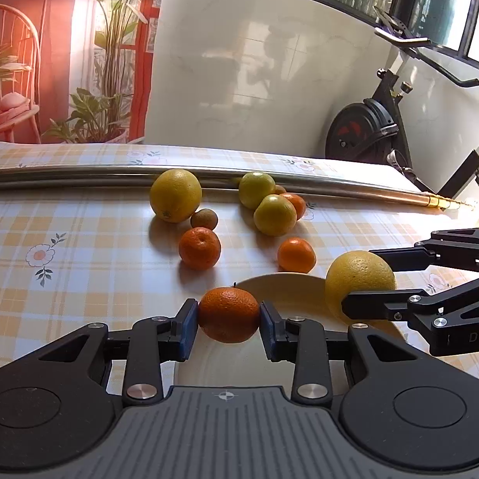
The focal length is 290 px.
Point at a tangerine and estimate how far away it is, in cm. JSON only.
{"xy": [229, 315], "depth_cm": 14.2}
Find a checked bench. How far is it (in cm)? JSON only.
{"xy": [0, 246], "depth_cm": 23.3}
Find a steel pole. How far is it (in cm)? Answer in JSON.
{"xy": [78, 177], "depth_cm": 32.0}
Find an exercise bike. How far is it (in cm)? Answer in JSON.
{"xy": [368, 134], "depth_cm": 116.9}
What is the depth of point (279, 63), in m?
1.269
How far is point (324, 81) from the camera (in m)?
1.361
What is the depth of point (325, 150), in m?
1.514
